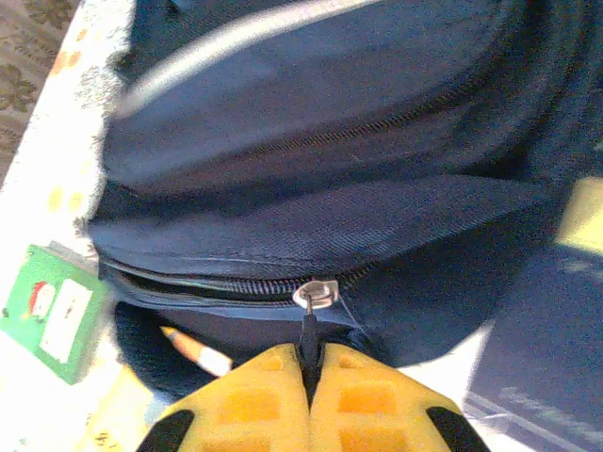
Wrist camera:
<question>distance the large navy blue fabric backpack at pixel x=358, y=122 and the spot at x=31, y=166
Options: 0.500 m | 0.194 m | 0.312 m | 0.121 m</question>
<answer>0.500 m</answer>
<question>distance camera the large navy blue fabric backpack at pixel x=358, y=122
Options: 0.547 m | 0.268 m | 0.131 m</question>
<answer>0.131 m</answer>
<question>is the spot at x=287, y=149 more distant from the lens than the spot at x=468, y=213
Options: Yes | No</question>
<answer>Yes</answer>
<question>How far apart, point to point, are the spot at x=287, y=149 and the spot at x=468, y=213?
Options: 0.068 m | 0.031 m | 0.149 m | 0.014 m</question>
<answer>0.068 m</answer>
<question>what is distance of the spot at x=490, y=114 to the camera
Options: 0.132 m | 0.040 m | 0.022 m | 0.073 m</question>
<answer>0.132 m</answer>
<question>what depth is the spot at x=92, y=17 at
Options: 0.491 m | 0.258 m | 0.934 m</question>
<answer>0.491 m</answer>
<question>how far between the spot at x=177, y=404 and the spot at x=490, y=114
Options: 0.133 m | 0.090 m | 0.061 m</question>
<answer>0.133 m</answer>
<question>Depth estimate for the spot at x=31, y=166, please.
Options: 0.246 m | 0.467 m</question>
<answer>0.467 m</answer>
